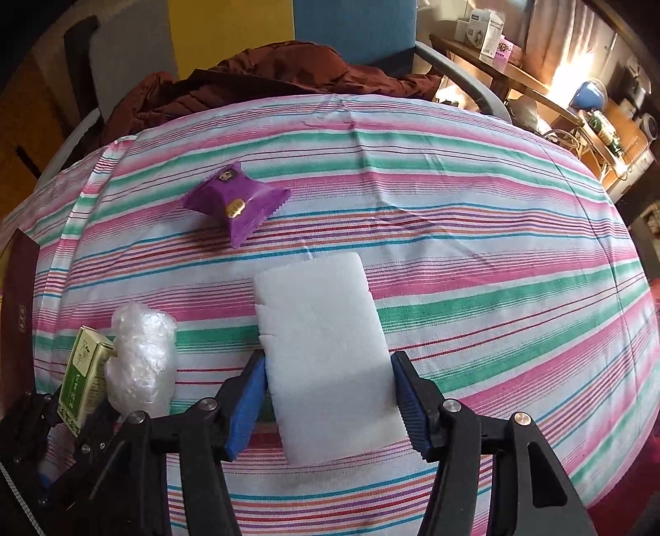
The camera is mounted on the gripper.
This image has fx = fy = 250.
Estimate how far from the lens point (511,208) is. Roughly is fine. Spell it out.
nineteen centimetres
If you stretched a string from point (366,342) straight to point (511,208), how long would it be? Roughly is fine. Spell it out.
twenty-one centimetres
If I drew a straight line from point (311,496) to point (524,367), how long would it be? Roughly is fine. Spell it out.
sixteen centimetres
